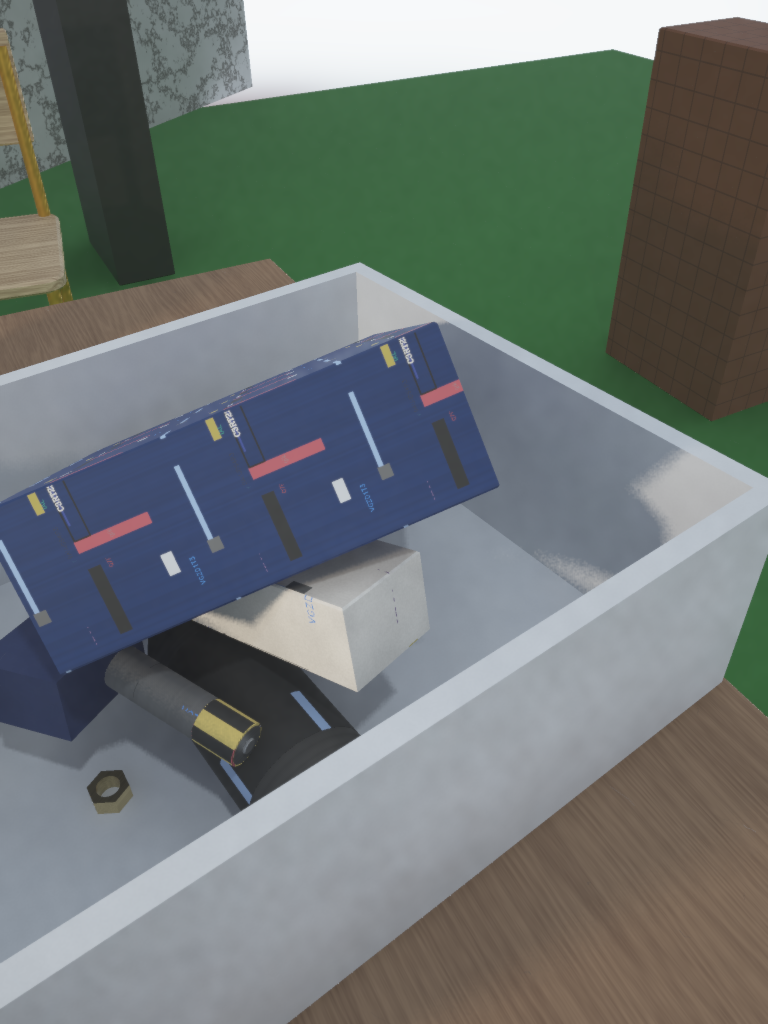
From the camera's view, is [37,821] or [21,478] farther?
[21,478]

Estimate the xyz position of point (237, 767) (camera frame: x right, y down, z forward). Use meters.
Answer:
(-0.058, 0.101, 0.336)

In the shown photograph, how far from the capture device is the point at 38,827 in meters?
0.364

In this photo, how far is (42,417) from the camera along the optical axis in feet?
1.463

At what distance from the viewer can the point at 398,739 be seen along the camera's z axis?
0.842 feet

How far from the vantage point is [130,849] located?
35.6 cm

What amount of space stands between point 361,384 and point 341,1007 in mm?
226

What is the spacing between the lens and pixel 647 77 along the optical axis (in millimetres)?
4954

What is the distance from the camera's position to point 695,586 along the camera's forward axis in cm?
33.7

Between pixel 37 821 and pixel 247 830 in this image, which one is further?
pixel 37 821

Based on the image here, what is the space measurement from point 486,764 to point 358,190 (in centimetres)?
351.0

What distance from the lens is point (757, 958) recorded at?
1.058 ft

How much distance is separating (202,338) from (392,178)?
134.18 inches

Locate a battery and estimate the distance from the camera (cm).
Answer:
(183, 705), 32.6 cm

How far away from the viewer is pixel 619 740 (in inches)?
14.70

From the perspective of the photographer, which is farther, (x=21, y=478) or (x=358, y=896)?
(x=21, y=478)

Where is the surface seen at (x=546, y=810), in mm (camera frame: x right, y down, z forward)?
(69, 126, 361)
